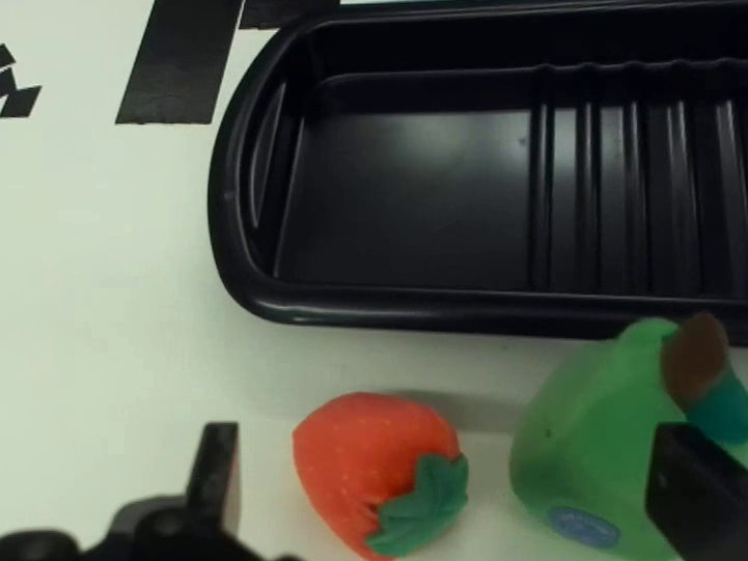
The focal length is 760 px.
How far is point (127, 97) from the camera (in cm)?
36.5
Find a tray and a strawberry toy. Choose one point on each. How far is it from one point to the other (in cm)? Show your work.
Tray: at (564, 163), depth: about 30.1 cm
Strawberry toy: at (380, 461), depth: about 22.1 cm
Offset across the image: about 13.4 cm
Depth offset = 30.1 - 22.1 = 8.0 cm
Total distance = sqrt(offset across the image^2 + depth offset^2) = sqrt(13.4^2 + 8.0^2) = 15.6 cm
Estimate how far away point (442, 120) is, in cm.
32.2
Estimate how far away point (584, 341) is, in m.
0.27
